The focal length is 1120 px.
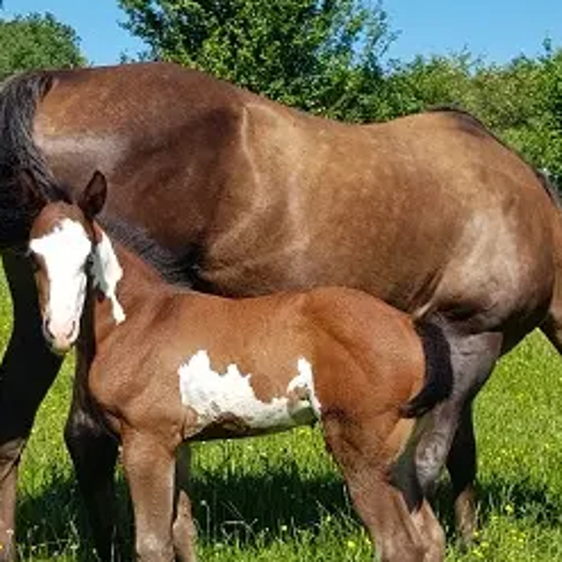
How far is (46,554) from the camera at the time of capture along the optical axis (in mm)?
5669

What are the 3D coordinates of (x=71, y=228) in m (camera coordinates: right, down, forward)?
(-0.67, -0.17, 3.57)

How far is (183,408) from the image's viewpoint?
3.93 meters

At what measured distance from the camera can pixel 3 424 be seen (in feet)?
16.8

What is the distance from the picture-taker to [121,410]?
13.0ft

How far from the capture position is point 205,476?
715 centimetres

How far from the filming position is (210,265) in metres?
5.03

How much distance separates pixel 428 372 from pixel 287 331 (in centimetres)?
51

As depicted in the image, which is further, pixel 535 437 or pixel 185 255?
pixel 535 437

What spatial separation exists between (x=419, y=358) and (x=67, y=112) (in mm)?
2050

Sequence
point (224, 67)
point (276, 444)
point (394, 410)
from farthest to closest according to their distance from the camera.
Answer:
point (224, 67)
point (276, 444)
point (394, 410)

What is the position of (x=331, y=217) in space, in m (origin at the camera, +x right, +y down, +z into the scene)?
(0.23, -0.29, 5.20)

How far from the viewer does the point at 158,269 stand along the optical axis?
4279 mm

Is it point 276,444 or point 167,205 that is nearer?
point 167,205

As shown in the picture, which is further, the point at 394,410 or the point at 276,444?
the point at 276,444

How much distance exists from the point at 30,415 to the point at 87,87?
4.98 ft

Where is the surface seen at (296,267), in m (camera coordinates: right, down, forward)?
(0.07, -0.06, 5.14)

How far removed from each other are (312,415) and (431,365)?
17.9 inches

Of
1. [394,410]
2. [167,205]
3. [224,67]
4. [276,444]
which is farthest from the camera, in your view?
[224,67]

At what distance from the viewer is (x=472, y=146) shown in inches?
230

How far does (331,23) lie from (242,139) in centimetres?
2411

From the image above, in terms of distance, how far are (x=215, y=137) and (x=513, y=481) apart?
147 inches

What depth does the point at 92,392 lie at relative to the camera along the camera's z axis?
399cm
